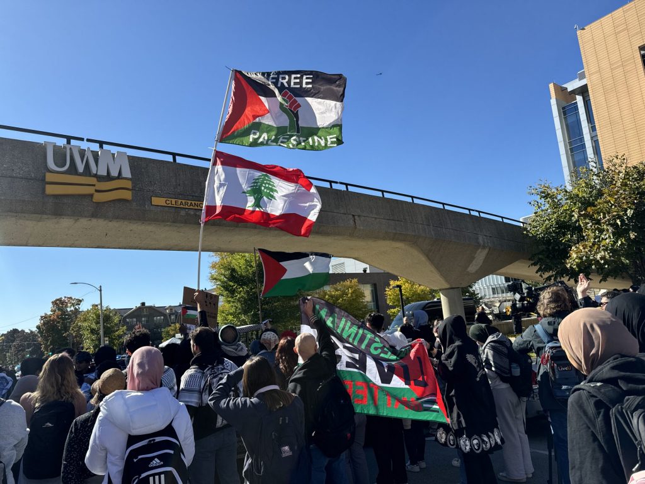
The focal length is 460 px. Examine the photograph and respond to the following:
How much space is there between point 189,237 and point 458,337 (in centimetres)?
985

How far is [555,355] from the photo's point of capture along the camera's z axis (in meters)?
4.16

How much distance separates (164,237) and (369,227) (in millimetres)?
6720

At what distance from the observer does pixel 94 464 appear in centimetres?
298

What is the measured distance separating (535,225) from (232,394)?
20.8 metres

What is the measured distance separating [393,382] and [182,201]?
8.74 meters

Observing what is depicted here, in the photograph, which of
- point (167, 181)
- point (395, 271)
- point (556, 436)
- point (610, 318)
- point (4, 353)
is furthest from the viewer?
point (4, 353)

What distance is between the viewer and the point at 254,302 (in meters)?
30.9

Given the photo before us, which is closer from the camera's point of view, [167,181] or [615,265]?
[167,181]

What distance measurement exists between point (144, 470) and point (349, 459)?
228 cm

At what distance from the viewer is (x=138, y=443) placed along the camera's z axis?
292cm

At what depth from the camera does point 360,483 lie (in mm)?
4512

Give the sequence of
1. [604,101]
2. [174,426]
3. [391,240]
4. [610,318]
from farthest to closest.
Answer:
[604,101]
[391,240]
[174,426]
[610,318]

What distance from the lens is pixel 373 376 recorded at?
15.4ft

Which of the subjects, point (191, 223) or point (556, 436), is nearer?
point (556, 436)

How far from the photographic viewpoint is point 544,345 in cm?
452

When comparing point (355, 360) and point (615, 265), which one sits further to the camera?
point (615, 265)

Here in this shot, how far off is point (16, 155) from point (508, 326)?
31558mm

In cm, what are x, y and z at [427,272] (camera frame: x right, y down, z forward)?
(447, 130, 1977)

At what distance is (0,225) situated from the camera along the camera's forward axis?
33.3 feet

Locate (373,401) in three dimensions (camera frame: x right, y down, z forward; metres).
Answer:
(0.51, 1.59, 4.64)

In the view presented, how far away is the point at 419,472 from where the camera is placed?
573 cm

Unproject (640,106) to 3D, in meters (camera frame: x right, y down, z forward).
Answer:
(21.71, -9.23, 31.67)
